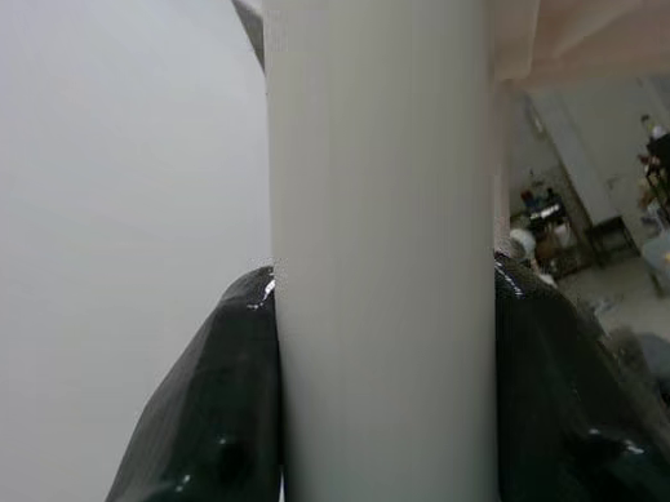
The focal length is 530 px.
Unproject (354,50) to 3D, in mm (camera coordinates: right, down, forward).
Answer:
(2, -24, 64)

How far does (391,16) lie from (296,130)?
0.059ft

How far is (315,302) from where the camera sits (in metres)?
0.068

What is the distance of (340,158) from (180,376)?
0.109ft

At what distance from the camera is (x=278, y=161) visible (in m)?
0.071

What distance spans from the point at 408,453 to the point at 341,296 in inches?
0.85

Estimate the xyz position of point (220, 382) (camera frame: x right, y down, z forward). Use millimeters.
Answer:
(-14, 16, 62)

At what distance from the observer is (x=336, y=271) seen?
6.7cm

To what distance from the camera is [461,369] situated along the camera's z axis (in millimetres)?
68

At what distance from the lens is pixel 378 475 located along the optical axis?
6.7 centimetres

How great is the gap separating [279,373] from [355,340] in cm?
1.4

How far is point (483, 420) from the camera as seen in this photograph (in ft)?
0.236

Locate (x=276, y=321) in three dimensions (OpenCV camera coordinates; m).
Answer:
(-0.008, 0.010, 0.074)

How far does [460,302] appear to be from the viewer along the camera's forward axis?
0.220 feet

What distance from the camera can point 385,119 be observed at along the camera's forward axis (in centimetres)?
6.4

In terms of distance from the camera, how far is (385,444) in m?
0.067

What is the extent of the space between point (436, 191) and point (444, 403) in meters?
0.027
